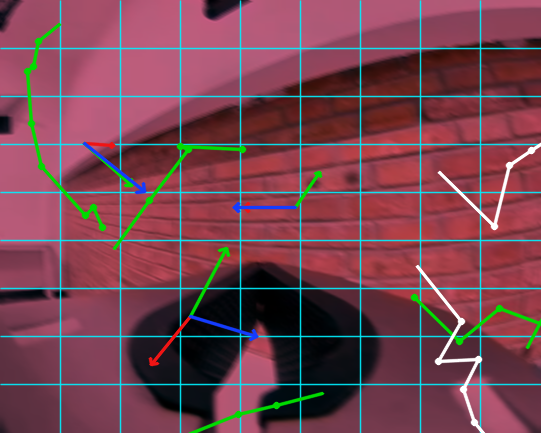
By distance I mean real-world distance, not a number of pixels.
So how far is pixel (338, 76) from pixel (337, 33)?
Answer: 5.5 inches.
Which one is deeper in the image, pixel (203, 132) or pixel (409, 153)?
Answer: Pixel (203, 132).
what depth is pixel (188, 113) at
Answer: 19.8 inches.
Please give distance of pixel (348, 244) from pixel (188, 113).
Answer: 20.9 inches.
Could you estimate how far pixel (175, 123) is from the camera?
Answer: 22.0 inches.
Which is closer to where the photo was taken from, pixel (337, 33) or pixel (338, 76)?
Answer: Pixel (337, 33).
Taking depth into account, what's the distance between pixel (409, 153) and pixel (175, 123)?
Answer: 25.2 inches.
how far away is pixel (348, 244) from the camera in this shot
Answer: 16.5 inches.
